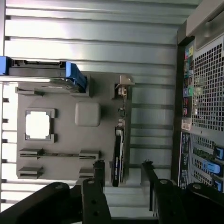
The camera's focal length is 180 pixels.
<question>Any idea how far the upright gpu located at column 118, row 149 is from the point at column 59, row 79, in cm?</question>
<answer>13.7</answer>
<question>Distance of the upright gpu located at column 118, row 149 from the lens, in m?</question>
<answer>0.278</answer>
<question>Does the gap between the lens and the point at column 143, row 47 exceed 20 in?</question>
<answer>No.</answer>
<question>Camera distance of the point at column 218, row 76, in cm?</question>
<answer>23.4</answer>
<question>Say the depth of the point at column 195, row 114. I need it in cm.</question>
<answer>29.0</answer>
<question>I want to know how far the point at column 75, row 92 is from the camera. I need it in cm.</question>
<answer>31.4</answer>
